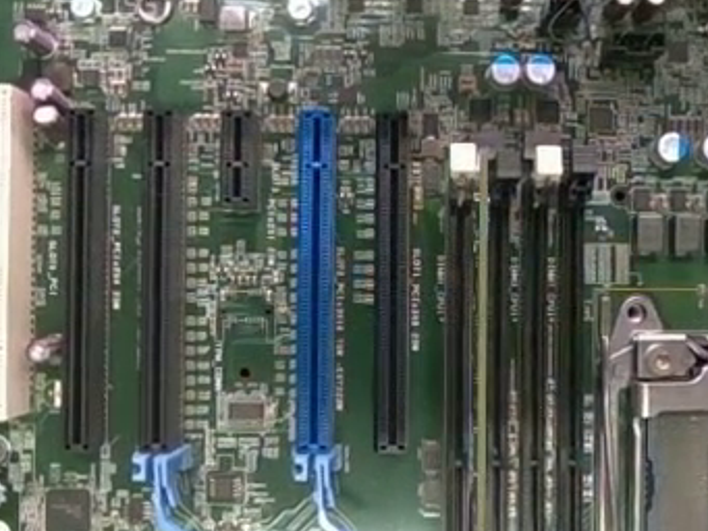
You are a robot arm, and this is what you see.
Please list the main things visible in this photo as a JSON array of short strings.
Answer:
["green circuit board", "black expansion slots", "blue expansion slot", "light blue slot latches", "memory slots", "capacitors", "metal bracket with a screw"]
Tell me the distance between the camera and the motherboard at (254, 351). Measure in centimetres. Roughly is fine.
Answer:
23 centimeters
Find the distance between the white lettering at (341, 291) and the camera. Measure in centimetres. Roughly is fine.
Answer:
23 centimeters
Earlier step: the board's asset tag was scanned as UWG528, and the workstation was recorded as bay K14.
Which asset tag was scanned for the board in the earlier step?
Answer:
Asset tag UWG528.
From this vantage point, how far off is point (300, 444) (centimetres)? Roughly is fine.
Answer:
22 centimeters
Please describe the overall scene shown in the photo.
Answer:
The photo shows a close view of a green computer circuit board. Several long vertical slots, mostly black with one in blue, run across the left and middle, with memory slots to their right. Small electronic components cover the board, and part of a metal bracket is visible at the lower right.
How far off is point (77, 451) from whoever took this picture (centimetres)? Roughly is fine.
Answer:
22 centimeters
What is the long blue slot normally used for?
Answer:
It is normally used to connect an expansion card, such as a graphics card, to the computer.
